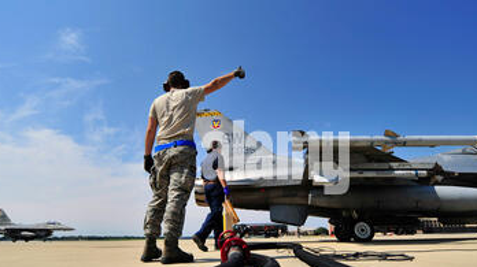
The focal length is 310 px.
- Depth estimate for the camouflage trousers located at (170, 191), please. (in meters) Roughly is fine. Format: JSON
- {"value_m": 2.6}
